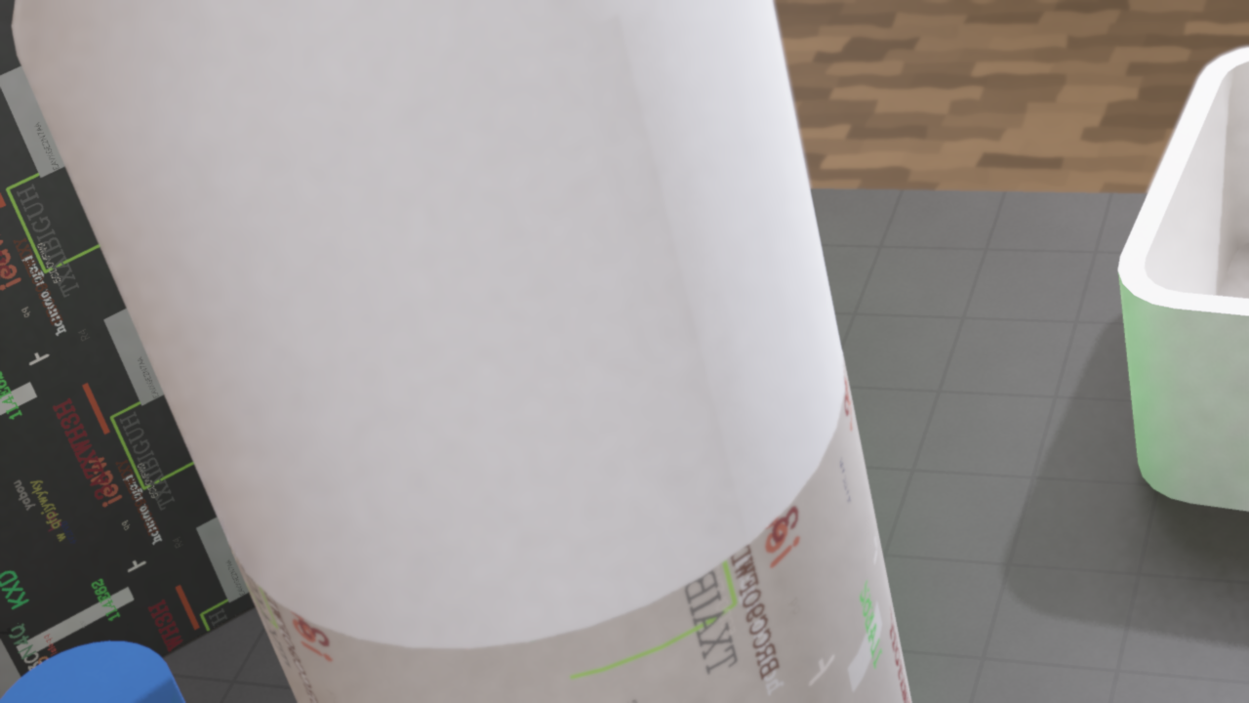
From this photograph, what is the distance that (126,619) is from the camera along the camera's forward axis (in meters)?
0.52

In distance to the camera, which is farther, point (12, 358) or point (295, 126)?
point (12, 358)

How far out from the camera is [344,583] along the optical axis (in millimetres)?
285

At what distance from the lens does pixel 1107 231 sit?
579mm

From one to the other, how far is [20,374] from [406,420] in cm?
23.6

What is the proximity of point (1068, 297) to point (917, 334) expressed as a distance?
38mm

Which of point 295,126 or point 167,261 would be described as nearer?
point 295,126

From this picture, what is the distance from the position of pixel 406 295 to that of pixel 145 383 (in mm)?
254

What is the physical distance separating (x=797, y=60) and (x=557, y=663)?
1709 mm

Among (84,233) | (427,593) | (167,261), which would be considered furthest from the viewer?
(84,233)

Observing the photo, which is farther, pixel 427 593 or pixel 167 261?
pixel 427 593

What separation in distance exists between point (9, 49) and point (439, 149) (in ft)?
0.75

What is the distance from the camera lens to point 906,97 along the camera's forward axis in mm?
1886

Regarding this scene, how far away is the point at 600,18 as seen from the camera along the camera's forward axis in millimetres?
243

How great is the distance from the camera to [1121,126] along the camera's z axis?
179.1 centimetres

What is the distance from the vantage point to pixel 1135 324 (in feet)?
1.57

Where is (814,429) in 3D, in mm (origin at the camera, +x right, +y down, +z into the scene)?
(24, 10, 297)

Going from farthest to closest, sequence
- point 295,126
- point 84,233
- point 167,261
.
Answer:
point 84,233 → point 167,261 → point 295,126

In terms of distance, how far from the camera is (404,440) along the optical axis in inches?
10.46

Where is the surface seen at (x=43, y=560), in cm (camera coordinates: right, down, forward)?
(-12.6, 4.5, 50.2)

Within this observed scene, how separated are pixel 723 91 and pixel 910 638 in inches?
9.69

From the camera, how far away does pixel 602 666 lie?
11.38 inches

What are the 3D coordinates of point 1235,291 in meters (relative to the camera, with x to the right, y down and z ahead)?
(0.144, -0.014, 0.546)
